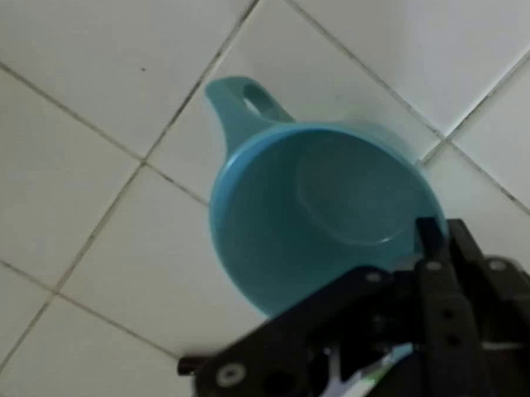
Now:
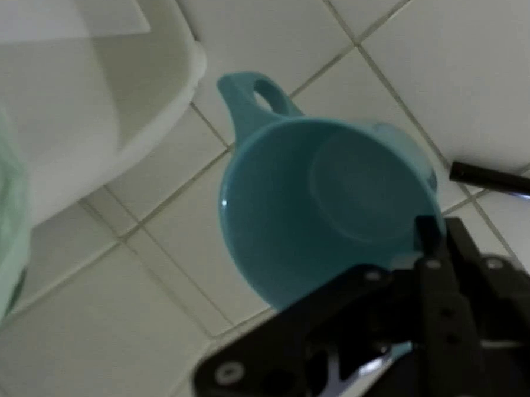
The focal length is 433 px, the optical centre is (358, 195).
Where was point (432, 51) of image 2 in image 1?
[112, 286]
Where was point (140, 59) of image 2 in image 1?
out of view
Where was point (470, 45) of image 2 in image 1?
[139, 276]
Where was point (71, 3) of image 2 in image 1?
out of view
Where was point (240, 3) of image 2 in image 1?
out of view
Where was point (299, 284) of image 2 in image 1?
moved
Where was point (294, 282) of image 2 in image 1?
moved
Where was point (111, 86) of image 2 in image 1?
out of view
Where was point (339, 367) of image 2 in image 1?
on the gripper
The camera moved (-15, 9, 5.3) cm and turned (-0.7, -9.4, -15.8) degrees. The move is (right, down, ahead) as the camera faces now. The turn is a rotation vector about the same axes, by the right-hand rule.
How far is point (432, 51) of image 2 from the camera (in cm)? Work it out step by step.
In image 1: (112, 286)
Lens distortion: small
With the camera's turn undone = (112, 286) rotated by (0.7, 9.4, 15.8) degrees = (185, 218)
Parallax in x = 185 - 432 = -247 px
Pixels from centre = 185 - 358 = -173 px
Depth = (focal length * move right - pixels from centre * move ahead) / parallax = (433 * (-15) - (-173) * 5.3) / (-247) = (-6495 - (-916.9)) / (-247) = -5578.1 / (-247) = 22.6 cm
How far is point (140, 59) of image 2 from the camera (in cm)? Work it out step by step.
In image 1: out of view, so can't triangulate
Depth ~ 20.7 cm
